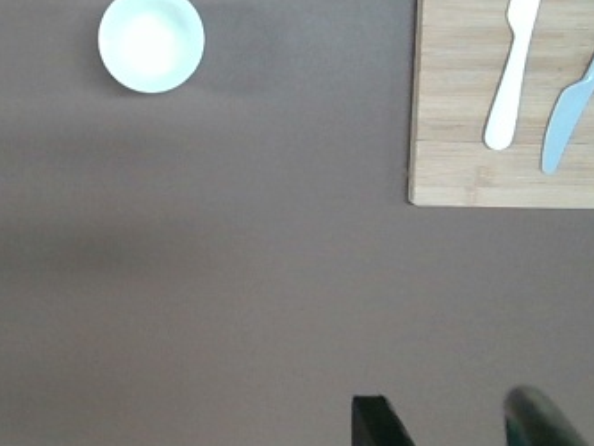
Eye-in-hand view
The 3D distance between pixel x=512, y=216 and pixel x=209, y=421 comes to 32 cm.
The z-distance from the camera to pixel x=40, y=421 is 62 cm.
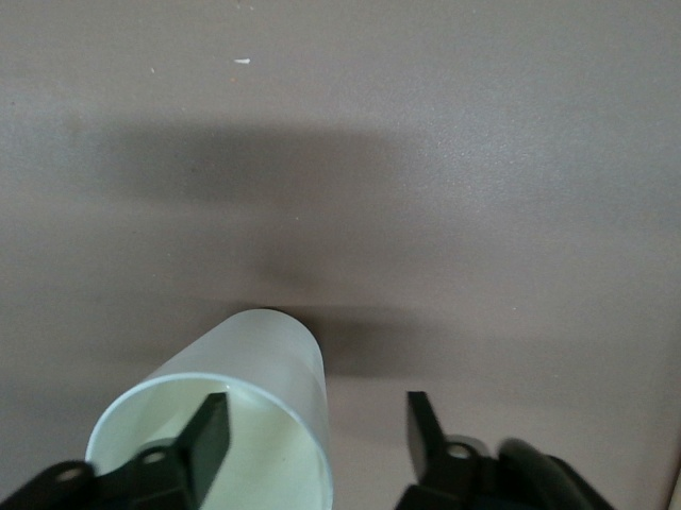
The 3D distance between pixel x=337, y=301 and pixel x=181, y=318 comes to 8 cm.
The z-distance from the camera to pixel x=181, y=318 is 20 cm.
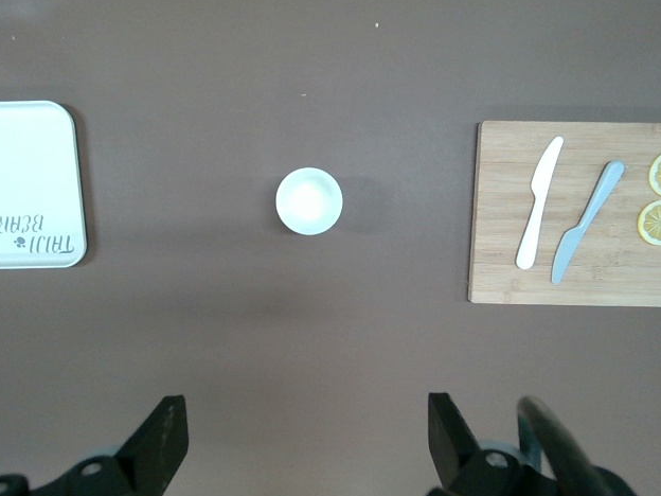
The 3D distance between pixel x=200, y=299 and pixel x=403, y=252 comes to 29 cm.
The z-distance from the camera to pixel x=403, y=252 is 55 cm.
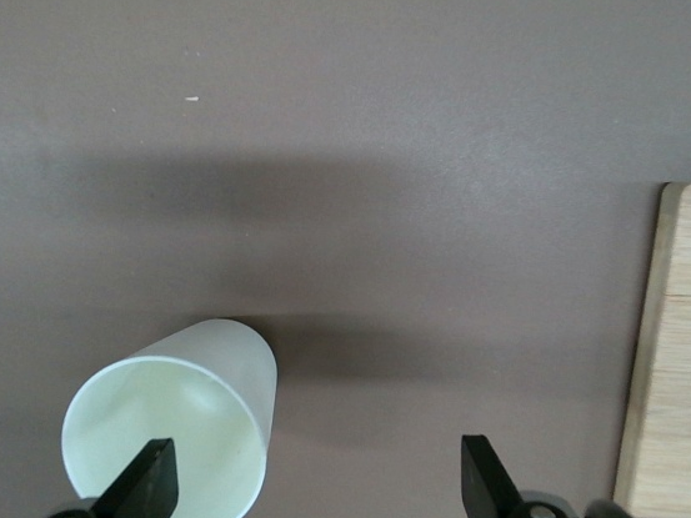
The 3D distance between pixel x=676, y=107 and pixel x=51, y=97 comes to 30 cm.
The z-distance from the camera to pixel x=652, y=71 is 22 cm.
